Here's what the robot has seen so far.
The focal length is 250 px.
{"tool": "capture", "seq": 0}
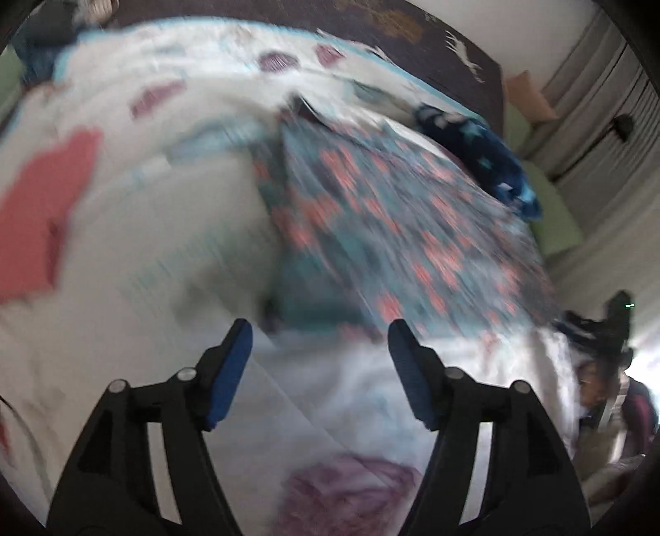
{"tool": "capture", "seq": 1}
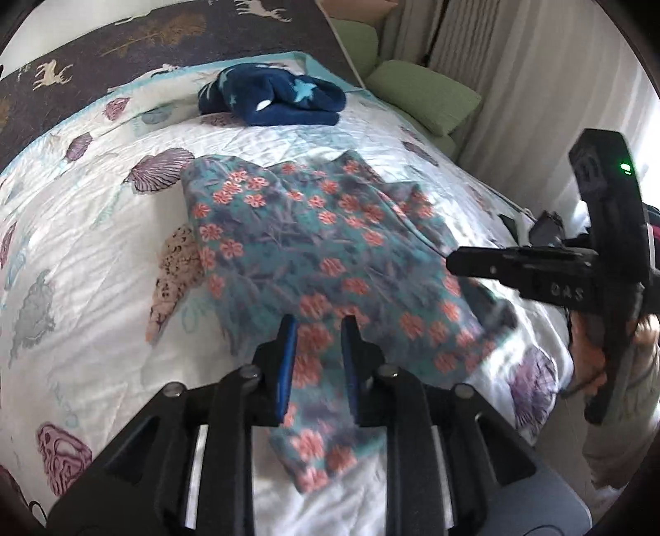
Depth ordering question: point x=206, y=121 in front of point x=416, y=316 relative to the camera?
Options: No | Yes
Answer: No
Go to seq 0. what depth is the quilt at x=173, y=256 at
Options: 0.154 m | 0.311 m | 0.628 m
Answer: 0.154 m
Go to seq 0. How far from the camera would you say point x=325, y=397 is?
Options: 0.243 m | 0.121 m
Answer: 0.121 m
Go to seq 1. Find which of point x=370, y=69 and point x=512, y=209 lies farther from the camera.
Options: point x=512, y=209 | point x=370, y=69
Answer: point x=370, y=69
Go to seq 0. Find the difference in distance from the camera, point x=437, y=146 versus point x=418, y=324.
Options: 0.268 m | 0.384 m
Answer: 0.268 m
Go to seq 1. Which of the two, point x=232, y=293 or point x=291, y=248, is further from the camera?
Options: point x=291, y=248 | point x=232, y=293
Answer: point x=291, y=248
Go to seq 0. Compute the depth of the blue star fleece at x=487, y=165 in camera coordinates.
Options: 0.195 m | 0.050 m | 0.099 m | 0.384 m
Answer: 0.384 m
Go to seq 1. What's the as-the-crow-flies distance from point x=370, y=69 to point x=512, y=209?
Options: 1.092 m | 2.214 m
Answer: 1.092 m
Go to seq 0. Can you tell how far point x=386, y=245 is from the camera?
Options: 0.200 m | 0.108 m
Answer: 0.200 m
